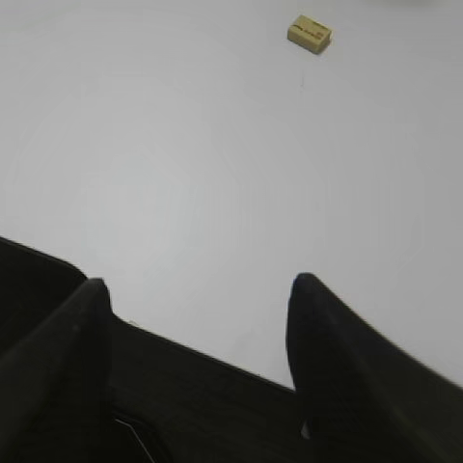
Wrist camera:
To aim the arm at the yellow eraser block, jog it 3.7 inches right and 1.8 inches up.
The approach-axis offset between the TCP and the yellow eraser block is 12.7 inches.
